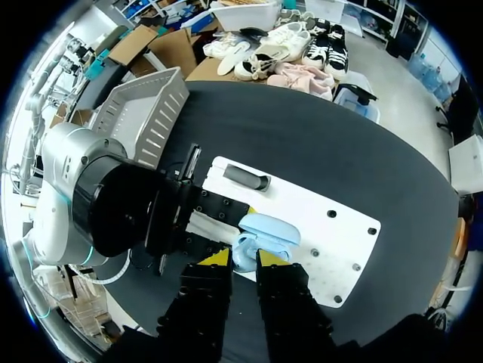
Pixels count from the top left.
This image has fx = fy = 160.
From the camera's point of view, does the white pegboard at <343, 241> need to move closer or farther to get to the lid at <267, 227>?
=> Closer
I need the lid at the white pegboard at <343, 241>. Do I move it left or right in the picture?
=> Right
